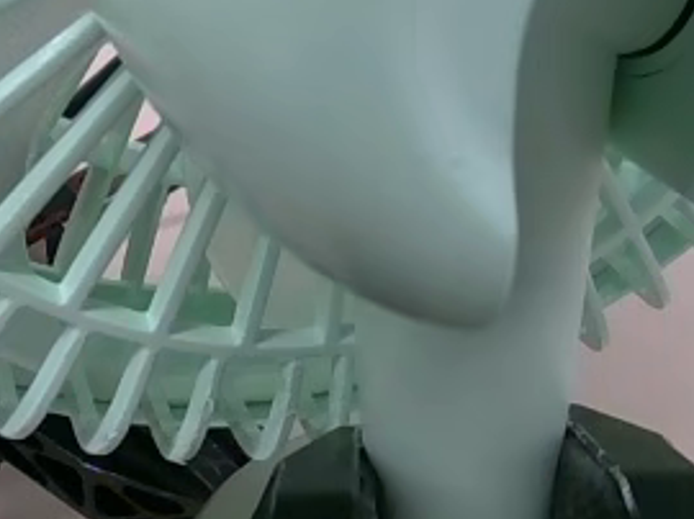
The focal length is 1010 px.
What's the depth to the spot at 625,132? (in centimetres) 7.2cm
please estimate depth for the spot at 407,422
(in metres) 0.080m
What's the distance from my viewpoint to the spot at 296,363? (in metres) 0.096m
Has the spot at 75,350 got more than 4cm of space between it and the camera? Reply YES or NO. YES
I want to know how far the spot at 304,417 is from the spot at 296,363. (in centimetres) 0.8cm
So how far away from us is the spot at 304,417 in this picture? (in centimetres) 10.1cm
